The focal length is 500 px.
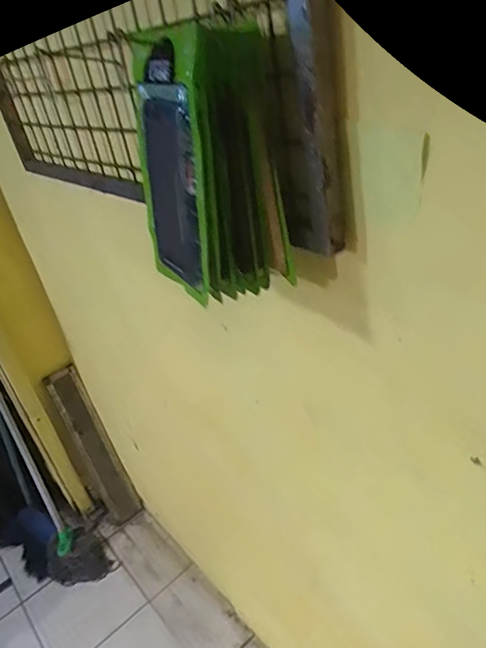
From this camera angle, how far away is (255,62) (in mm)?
381

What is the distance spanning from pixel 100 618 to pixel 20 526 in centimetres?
40.3

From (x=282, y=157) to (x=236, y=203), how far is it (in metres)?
0.058

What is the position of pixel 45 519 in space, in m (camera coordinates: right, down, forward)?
(-0.658, 0.652, 1.661)

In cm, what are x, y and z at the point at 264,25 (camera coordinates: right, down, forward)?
(1.6, -22.9, 38.2)

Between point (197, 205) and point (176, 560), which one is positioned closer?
point (197, 205)

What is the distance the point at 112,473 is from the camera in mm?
1663

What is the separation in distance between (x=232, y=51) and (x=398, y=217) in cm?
17.5

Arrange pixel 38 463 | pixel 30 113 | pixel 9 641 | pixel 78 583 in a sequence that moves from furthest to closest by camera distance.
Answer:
pixel 38 463, pixel 78 583, pixel 9 641, pixel 30 113

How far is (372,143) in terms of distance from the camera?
0.375 metres

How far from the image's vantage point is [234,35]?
0.361 meters

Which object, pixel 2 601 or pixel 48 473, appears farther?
pixel 48 473

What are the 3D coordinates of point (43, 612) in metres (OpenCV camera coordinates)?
(-0.598, 0.865, 1.495)

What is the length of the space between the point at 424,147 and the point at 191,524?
1.546 meters

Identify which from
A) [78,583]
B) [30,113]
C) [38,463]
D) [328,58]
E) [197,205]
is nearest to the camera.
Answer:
[328,58]

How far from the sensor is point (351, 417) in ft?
4.434

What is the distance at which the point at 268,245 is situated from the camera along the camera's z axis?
0.445m

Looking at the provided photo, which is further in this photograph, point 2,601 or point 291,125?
point 2,601

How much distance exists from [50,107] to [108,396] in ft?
3.250

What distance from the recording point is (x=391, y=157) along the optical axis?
0.369m

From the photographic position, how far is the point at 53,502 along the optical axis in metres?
1.775

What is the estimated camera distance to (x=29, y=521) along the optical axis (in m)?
1.636

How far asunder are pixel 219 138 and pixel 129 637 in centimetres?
146.0
